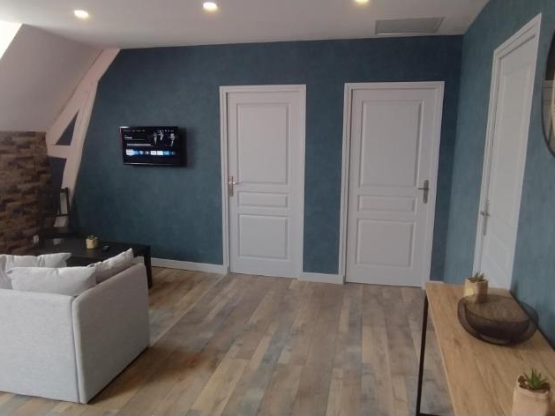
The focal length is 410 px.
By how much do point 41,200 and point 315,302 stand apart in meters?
3.50

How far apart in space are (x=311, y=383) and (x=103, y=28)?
3361 mm

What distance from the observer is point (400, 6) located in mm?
2952

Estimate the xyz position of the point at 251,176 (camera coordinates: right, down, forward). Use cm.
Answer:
(-27, -34, 437)

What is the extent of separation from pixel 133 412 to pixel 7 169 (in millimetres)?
3431

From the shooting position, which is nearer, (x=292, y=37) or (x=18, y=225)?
(x=292, y=37)

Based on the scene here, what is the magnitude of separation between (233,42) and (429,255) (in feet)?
9.48

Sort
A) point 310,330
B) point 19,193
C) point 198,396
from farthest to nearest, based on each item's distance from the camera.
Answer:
1. point 19,193
2. point 310,330
3. point 198,396

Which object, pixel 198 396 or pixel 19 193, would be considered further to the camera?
pixel 19 193

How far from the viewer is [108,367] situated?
2509 mm

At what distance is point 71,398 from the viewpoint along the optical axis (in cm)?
235

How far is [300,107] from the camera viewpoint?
13.4 feet

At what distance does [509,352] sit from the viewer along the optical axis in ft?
5.04

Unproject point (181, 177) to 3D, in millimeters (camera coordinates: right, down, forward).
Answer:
(-1065, -338, 4555)

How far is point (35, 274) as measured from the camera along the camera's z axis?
2.35m

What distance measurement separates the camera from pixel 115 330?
8.34 feet

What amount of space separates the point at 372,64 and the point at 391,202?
52.6 inches

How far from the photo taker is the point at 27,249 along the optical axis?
15.9 ft

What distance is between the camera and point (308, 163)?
13.6ft

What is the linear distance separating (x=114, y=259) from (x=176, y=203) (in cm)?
202

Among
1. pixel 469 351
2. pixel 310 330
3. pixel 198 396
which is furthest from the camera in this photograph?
pixel 310 330

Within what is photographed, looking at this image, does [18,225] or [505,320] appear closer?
[505,320]

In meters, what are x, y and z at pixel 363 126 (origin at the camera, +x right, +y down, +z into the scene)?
(0.84, -0.80, 3.96)
